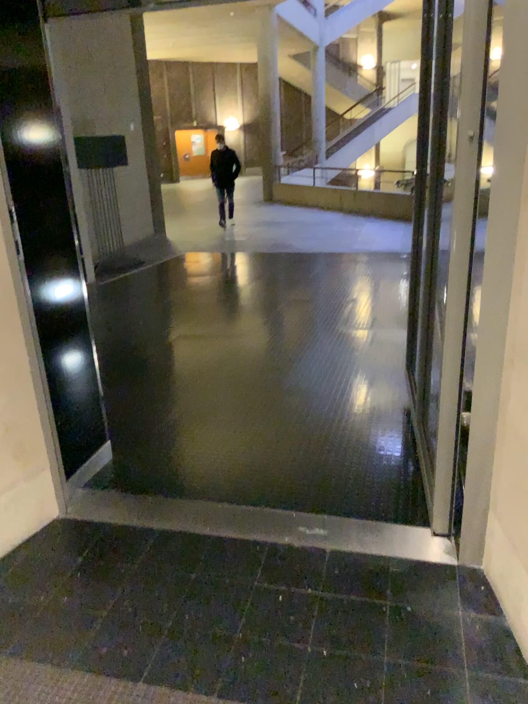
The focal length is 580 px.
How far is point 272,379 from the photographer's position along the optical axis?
332 cm

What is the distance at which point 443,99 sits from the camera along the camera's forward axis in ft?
6.97

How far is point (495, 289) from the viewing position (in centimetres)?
148

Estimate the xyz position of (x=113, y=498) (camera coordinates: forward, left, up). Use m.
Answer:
(2.24, 0.58, -0.59)

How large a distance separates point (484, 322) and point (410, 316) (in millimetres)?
908

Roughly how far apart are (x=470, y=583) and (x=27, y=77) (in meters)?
2.11

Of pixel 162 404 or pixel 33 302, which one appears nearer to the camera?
pixel 33 302

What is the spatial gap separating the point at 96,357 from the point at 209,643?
4.29 feet

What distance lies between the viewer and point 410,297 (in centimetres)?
243

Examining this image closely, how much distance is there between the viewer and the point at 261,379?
3326mm

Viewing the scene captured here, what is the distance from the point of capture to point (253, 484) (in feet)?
7.64

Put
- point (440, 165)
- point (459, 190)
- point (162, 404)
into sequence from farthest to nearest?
point (162, 404) → point (440, 165) → point (459, 190)

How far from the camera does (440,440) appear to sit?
1.83 metres

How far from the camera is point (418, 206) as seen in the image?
227 centimetres

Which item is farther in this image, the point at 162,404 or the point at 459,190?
the point at 162,404

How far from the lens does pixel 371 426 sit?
9.08ft

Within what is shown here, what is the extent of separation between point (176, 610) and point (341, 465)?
0.99m

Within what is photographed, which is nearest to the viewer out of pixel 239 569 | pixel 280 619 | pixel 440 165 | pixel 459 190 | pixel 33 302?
pixel 459 190

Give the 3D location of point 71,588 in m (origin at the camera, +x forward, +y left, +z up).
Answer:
(1.79, 0.59, -0.75)

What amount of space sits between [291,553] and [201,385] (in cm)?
154

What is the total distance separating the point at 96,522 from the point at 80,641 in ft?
1.74

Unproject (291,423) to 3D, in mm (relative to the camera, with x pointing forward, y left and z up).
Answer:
(2834, -139, -385)

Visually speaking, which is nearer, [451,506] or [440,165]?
[451,506]
